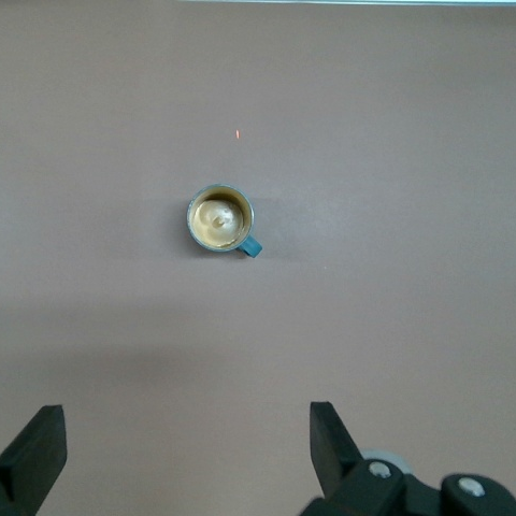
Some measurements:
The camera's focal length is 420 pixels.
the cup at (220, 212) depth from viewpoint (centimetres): 59.9
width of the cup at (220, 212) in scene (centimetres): 8.8
